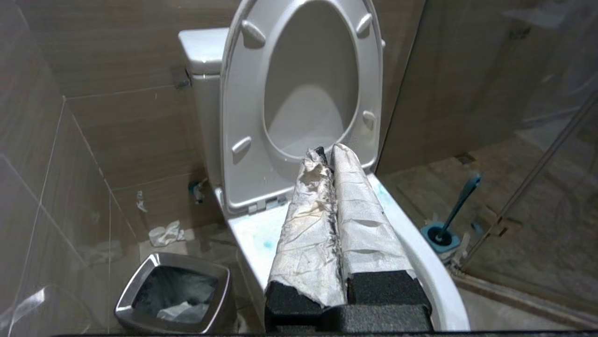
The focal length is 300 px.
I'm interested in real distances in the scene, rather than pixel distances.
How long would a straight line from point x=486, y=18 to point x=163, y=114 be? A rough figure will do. 90 cm
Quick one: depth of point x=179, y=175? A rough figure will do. 104 cm
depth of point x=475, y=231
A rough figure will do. 94 cm
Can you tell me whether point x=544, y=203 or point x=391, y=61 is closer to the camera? Point x=544, y=203
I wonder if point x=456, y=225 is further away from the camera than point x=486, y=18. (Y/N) Y
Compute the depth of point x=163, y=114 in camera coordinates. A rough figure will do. 88 cm
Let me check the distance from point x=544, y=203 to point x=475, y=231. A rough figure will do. 21 cm
